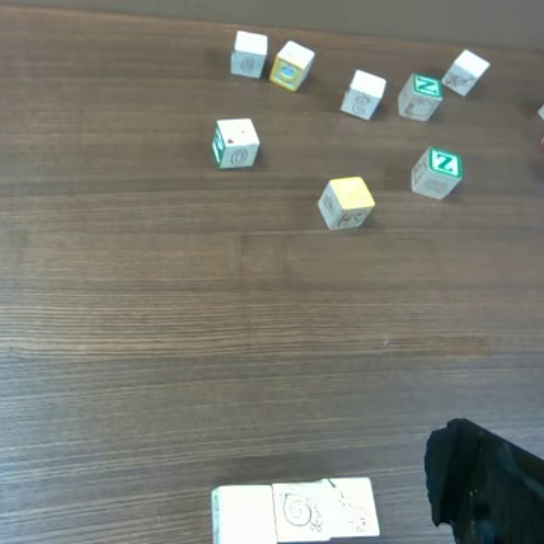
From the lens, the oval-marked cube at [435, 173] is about forty-two centimetres away.
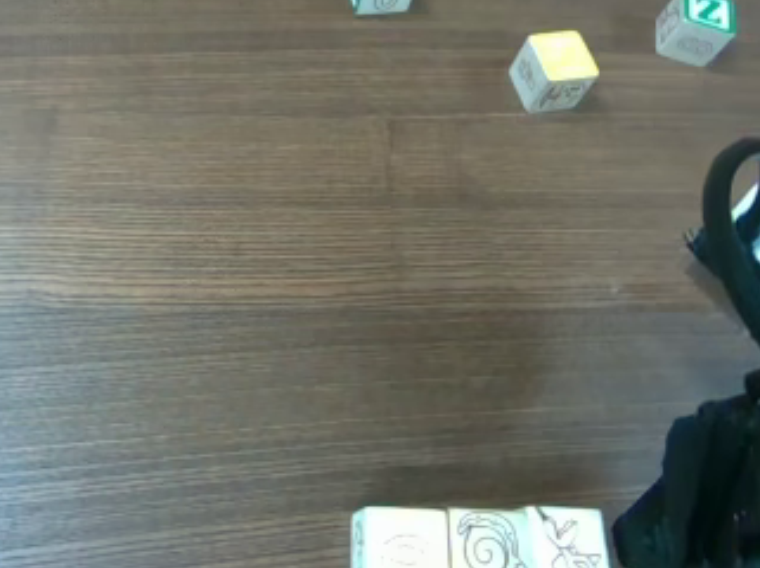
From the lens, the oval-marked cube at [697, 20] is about forty-two centimetres away.
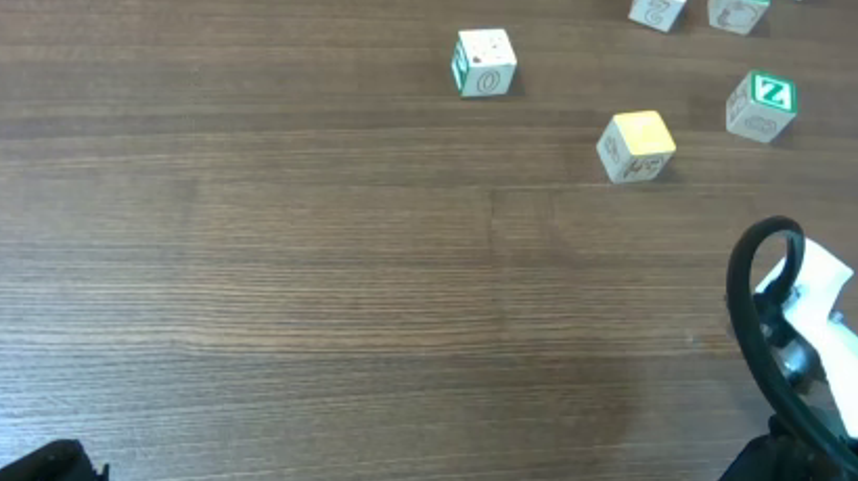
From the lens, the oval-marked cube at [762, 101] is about forty-two centimetres away.
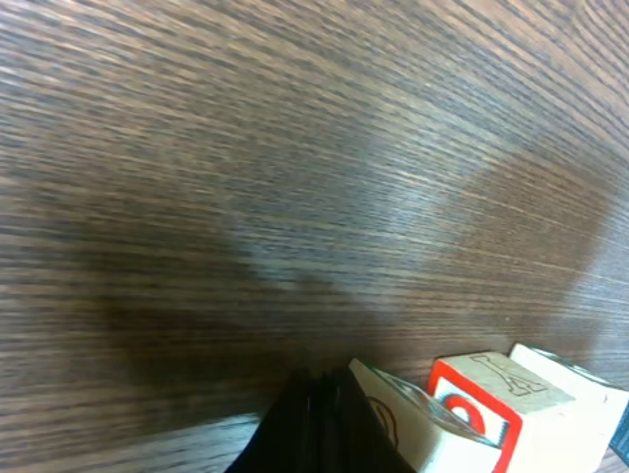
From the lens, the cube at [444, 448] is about eight centimetres away.
